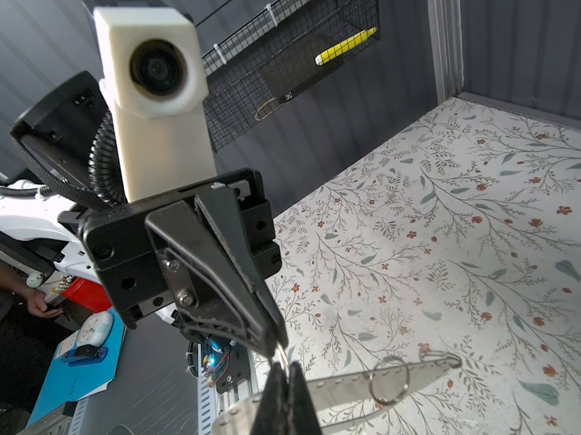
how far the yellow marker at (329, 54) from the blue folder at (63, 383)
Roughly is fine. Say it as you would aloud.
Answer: One hundred one centimetres
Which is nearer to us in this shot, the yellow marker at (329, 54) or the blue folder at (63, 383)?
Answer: The yellow marker
